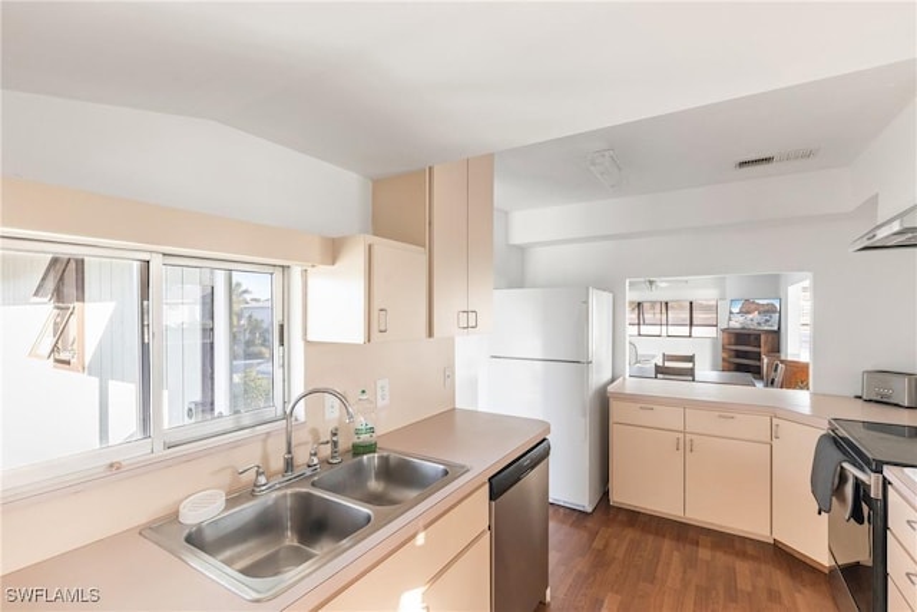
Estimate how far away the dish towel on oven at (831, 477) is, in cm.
190.1
